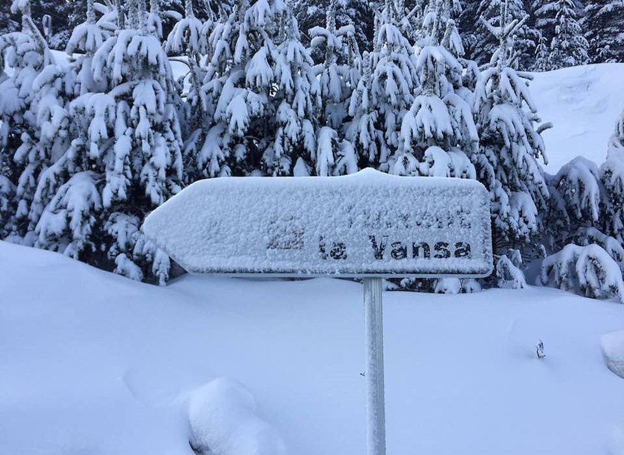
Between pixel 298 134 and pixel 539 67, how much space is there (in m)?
28.1

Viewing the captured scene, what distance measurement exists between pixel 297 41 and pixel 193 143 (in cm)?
234

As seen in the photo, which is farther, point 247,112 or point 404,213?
point 247,112

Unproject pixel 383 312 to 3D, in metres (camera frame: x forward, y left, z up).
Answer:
(6.00, -0.93, -1.11)

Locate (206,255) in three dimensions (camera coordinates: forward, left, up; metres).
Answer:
(1.63, 0.37, -0.10)

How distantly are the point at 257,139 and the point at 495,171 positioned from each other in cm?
414

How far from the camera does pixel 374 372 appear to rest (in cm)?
174

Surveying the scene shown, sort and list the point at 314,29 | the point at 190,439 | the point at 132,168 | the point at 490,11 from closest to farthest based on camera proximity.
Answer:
the point at 190,439 → the point at 132,168 → the point at 314,29 → the point at 490,11

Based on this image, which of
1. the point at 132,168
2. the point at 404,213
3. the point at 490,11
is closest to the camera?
the point at 404,213

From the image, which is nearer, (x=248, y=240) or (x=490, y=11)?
(x=248, y=240)

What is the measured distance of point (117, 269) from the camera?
6297 mm

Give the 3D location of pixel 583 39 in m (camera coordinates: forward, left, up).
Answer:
(29.86, -17.52, 12.15)

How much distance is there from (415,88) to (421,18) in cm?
237

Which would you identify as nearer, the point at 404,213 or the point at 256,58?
the point at 404,213

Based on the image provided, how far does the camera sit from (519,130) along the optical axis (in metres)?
7.54

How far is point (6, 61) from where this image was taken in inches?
293

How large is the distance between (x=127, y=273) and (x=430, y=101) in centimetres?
497

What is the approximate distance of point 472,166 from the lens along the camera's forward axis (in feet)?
21.9

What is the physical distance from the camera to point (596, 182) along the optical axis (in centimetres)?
778

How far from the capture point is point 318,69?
27.6 ft

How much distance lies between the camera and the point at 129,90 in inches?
261

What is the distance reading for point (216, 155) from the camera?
7.00 meters

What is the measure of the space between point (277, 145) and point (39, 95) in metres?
3.65
